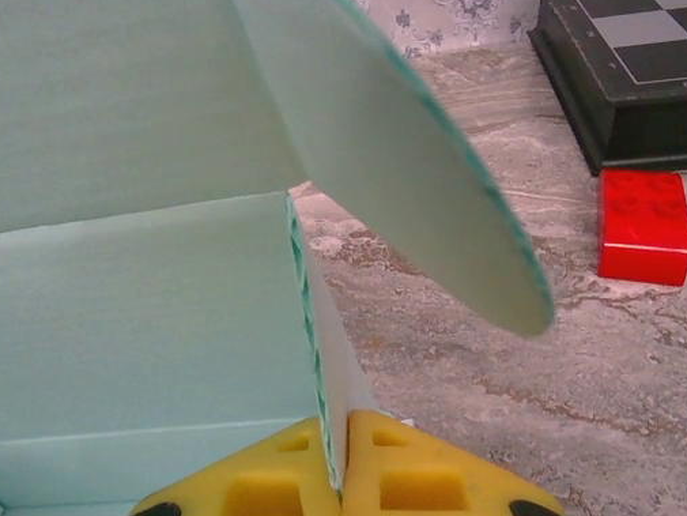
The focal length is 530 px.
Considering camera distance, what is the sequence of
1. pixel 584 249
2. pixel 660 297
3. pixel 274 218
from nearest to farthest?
pixel 274 218 < pixel 660 297 < pixel 584 249

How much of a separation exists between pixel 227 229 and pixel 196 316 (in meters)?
0.027

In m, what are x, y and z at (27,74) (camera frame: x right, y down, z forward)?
(-0.042, -0.024, 0.068)

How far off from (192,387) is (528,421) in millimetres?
119

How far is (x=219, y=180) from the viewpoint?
82mm

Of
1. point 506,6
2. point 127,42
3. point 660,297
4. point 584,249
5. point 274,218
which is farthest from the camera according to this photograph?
point 506,6

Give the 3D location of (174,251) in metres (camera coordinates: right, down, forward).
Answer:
(-0.031, -0.001, 0.096)

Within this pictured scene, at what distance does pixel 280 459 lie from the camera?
0.076m

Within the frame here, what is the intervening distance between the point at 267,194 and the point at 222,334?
42mm

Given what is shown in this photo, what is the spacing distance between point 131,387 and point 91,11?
9.7 centimetres

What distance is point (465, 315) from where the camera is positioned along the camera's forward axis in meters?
0.224

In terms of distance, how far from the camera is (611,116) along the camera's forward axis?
0.255 meters

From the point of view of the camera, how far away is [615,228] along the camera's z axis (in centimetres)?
22.1

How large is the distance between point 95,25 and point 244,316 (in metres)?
0.062

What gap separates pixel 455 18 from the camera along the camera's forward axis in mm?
414

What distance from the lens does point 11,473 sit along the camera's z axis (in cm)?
17.3

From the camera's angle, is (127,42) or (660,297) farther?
(660,297)

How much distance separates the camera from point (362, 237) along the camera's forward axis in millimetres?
267

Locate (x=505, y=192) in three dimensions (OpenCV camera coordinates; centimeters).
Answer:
(8.3, -3.4, 27.4)

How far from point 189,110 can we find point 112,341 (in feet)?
0.223

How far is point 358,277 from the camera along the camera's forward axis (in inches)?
9.77

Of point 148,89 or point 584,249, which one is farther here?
point 584,249

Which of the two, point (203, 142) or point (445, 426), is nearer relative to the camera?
point (203, 142)
